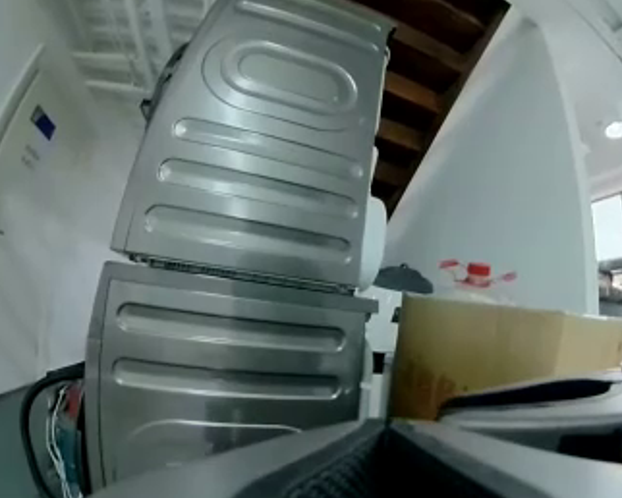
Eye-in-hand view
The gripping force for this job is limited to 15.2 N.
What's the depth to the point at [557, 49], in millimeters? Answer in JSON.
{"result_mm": 1003}
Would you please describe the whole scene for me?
Two silver-grey metal appliances with ridged side panels are stacked one on top of the other, beside a cardboard box. Something with a red cap shows above the box, and wooden stairs rise behind the stack. Dark parts of what looks like the gripper fill the bottom edge of the view.
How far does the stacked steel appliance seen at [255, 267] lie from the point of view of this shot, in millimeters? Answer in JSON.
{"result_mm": 543}
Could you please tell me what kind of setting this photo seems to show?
It shows an indoor space with white walls and the underside of a wooden staircase.
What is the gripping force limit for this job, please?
15.2 N
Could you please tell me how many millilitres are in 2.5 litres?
2,500 millilitres
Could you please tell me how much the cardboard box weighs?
I can't tell its weight from the photo.
